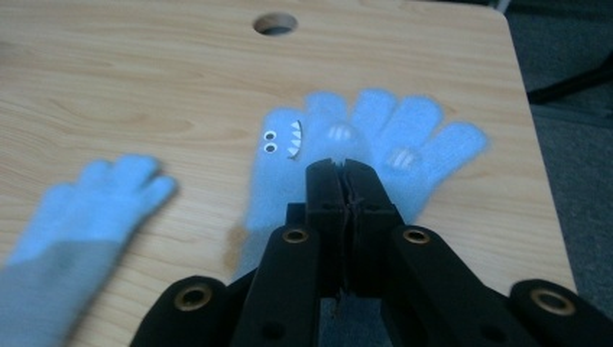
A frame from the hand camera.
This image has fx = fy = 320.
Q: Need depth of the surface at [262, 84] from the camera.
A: 11.4 in
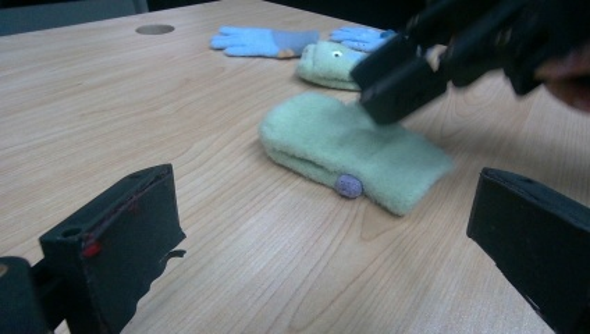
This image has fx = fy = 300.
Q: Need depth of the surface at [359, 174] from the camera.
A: 6.9 in
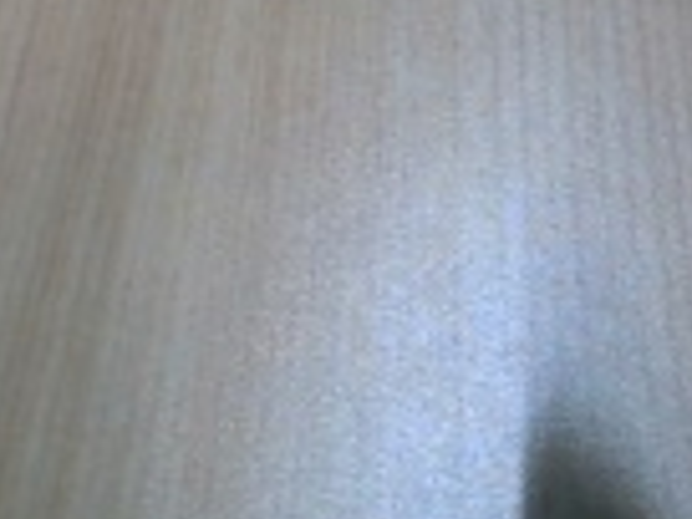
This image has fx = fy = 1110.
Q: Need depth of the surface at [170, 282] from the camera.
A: 4.5 in
